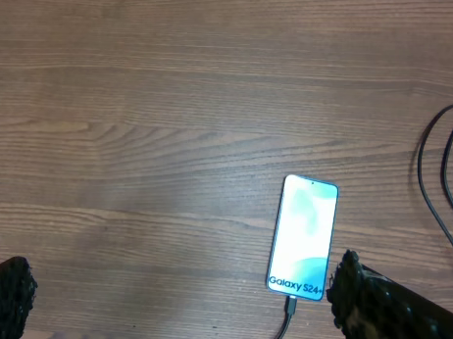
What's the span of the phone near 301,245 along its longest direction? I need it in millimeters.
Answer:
Around 156 mm, longest side.
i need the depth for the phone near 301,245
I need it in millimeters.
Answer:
Around 428 mm.
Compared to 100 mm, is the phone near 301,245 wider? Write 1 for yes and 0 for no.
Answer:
0
